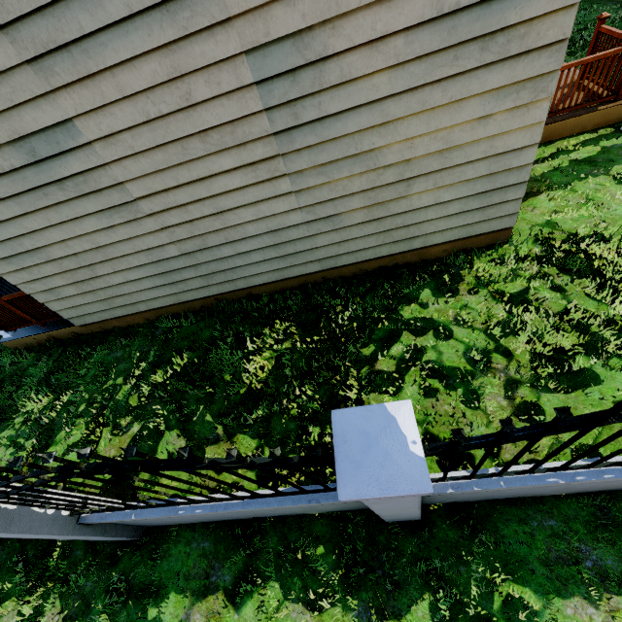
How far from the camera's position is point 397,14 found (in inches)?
109

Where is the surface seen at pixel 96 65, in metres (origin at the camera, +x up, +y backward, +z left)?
(2.35, -2.97, 2.05)

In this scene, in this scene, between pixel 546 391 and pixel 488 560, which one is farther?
pixel 546 391

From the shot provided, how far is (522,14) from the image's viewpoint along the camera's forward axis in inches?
111

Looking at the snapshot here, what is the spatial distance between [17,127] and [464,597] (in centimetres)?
642

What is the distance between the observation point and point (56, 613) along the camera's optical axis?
3.51 meters

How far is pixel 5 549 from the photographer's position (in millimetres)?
4207

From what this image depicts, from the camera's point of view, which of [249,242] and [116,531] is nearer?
[116,531]

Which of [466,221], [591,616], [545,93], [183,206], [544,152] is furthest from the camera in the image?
[544,152]

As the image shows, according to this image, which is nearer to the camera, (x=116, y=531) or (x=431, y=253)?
(x=116, y=531)

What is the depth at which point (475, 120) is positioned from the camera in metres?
3.51

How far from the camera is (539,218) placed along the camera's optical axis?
5074 millimetres

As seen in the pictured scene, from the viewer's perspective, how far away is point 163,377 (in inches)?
203

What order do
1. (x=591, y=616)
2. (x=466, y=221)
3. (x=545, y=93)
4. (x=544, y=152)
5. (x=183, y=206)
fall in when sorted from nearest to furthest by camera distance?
(x=591, y=616) → (x=545, y=93) → (x=183, y=206) → (x=466, y=221) → (x=544, y=152)

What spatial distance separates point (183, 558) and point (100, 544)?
4.03 ft

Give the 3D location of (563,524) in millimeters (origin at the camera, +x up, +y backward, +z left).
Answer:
(-1981, -2889, -2343)

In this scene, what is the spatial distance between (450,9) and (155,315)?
238 inches

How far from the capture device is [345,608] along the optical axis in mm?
2949

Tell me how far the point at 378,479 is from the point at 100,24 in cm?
417

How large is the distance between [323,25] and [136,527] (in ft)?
18.8

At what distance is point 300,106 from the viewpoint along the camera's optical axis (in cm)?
332

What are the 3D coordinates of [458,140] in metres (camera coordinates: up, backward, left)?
(2.01, -3.66, -1.73)

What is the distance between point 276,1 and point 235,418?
4618 millimetres
